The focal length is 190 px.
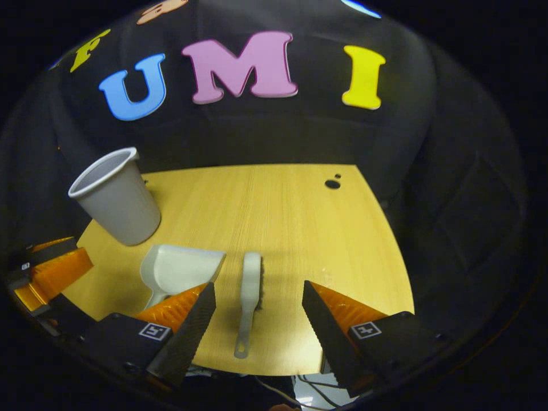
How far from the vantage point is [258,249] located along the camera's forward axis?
39.6 cm

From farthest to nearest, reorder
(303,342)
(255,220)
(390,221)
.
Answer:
(390,221) → (255,220) → (303,342)

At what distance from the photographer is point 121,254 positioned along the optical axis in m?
0.356

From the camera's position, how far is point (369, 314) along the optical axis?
0.264ft

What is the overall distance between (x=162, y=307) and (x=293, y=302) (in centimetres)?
27.9

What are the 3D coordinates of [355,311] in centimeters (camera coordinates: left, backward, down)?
(-5.3, -8.7, 7.4)

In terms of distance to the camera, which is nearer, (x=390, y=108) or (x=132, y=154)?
(x=132, y=154)

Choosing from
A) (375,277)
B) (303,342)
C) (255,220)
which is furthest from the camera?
(255,220)

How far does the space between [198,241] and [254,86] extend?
49.4 cm

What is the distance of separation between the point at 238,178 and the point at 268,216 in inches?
8.53

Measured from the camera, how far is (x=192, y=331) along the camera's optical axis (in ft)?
0.242

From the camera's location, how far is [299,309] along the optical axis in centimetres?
29.1

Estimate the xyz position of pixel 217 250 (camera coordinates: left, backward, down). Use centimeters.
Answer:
(12.7, -38.9, 11.8)

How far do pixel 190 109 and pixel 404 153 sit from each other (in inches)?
30.99

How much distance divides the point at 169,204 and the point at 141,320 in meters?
0.528

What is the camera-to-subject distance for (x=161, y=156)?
59.2 cm

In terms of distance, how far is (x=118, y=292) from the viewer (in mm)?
270

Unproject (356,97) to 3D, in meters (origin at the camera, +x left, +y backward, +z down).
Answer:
(-0.256, -0.412, -0.364)

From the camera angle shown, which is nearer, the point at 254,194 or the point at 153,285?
the point at 153,285

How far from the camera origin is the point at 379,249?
1.273ft

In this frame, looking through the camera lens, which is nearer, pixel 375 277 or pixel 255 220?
pixel 375 277

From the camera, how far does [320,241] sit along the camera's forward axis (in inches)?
16.27

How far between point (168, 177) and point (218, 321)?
2.035 feet
